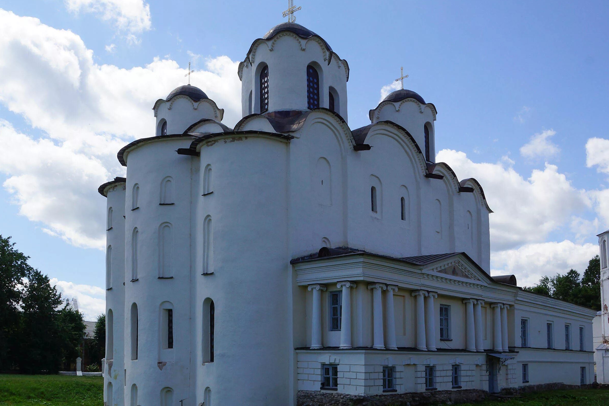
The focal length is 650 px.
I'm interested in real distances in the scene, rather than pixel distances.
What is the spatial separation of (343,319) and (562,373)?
19.8 m

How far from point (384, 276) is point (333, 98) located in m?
10.7

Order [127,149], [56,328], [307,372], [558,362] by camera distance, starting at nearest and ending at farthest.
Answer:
[307,372]
[127,149]
[558,362]
[56,328]

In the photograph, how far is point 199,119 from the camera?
28566mm

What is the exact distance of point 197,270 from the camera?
2321cm

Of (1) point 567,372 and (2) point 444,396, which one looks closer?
(2) point 444,396

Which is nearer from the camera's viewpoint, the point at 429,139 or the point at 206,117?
the point at 206,117

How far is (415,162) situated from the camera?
29.4 meters

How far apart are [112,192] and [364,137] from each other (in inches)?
452

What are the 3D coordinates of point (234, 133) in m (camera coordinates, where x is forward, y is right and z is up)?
(22.45, -2.38, 2.40)

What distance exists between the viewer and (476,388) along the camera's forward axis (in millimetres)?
25857

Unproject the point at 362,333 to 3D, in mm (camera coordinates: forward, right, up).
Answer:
(20962, 1856, -4210)

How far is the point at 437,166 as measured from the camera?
31.1 m

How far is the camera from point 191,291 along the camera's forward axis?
76.4ft

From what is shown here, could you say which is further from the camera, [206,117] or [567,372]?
[567,372]

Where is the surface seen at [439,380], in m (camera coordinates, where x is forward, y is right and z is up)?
(23.66, 4.93, -6.46)

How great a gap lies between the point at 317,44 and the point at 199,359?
14.1m

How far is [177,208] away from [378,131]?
8953 millimetres

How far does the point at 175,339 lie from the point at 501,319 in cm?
1454

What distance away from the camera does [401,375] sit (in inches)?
857

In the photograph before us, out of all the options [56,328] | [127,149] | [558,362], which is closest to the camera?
[127,149]

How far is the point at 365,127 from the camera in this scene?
87.7ft

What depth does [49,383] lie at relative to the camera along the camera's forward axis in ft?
112
